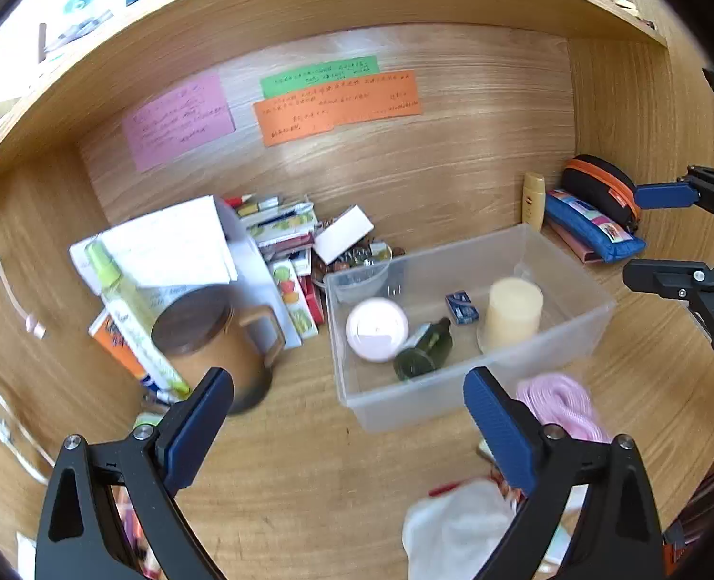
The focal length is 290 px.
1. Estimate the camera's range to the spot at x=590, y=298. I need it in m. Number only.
0.22
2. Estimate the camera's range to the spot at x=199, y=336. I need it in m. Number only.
0.21
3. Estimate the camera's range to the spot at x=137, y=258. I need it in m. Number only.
0.20
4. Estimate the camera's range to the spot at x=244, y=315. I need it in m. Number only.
0.26
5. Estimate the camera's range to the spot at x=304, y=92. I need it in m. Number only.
0.29
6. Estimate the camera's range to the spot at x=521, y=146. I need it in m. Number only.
0.39
